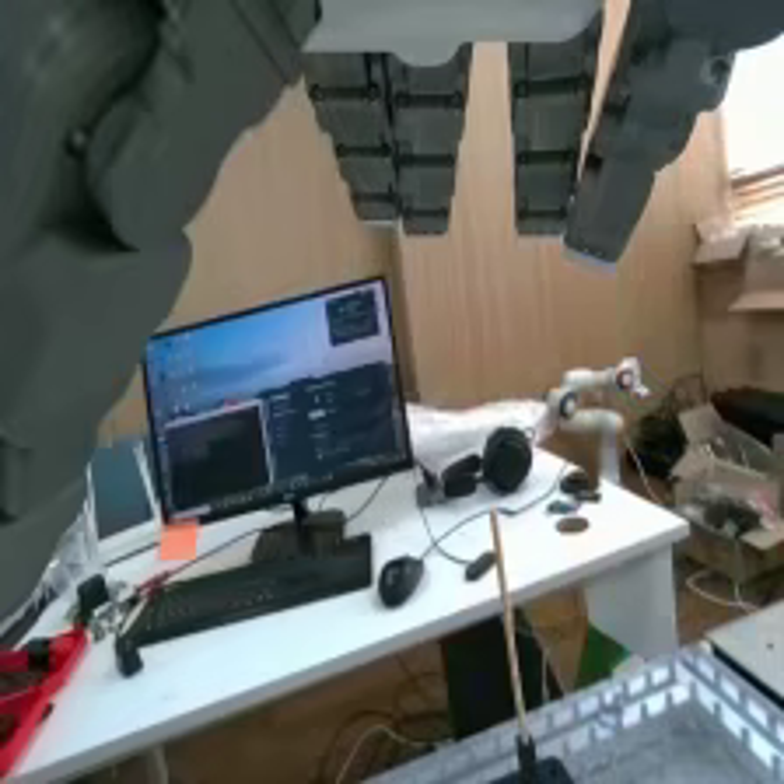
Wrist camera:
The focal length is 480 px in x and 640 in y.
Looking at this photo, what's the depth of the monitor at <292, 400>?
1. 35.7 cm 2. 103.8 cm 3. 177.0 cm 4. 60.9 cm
2
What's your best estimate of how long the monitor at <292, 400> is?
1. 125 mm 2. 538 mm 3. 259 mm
2
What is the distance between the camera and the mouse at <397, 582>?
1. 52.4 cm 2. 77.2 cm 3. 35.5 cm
2
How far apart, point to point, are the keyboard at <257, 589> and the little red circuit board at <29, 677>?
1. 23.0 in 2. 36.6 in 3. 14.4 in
3
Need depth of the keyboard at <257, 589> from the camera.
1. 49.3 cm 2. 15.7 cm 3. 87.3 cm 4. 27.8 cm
3
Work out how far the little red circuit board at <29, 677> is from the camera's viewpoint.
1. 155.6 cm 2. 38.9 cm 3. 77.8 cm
3
